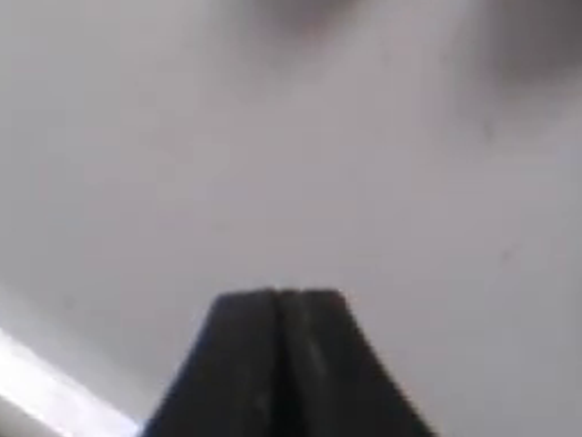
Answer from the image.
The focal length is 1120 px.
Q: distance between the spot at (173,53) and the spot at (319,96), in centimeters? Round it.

I'd say 3 centimeters.

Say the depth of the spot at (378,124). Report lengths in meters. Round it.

Around 0.20 meters.

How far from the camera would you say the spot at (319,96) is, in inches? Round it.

Close to 8 inches.

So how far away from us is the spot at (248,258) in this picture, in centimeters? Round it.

Around 20 centimeters.

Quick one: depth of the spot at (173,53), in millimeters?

Roughly 195 millimeters.

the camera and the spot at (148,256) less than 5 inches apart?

No

